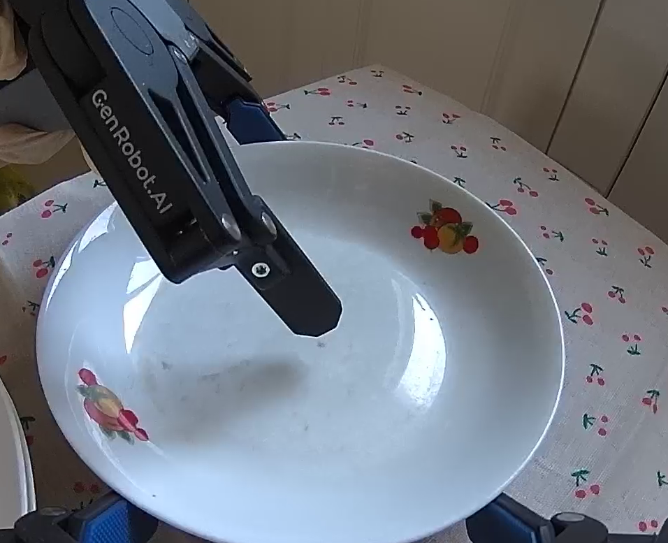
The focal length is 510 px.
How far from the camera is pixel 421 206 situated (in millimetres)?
202

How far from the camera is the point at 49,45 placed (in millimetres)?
105

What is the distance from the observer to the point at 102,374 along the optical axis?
0.452 ft

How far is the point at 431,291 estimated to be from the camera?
0.622 ft

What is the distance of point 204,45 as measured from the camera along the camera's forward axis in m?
0.197

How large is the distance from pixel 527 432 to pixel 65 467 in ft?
0.501

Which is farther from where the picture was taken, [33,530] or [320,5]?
[320,5]

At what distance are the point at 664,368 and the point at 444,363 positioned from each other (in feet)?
0.418

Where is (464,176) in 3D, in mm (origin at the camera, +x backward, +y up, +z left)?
(-290, 56, -74)

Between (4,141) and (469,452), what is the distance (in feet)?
0.597

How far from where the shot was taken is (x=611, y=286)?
0.798 ft

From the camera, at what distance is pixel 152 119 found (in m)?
0.106

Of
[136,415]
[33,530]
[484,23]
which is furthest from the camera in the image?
[484,23]

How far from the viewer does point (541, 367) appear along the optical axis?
14.7 cm

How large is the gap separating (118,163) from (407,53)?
61.2cm

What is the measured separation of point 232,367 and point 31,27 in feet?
0.397

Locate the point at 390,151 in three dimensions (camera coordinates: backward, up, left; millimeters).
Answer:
(-297, 70, -33)

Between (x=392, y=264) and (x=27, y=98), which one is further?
(x=392, y=264)

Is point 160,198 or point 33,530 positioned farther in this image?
point 160,198

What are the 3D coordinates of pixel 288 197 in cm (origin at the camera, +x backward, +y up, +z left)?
(-21.1, 3.0, 1.8)

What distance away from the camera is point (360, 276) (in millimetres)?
195

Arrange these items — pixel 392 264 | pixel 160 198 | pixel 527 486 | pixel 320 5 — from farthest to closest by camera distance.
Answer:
pixel 320 5
pixel 392 264
pixel 527 486
pixel 160 198

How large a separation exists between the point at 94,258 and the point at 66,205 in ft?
0.402
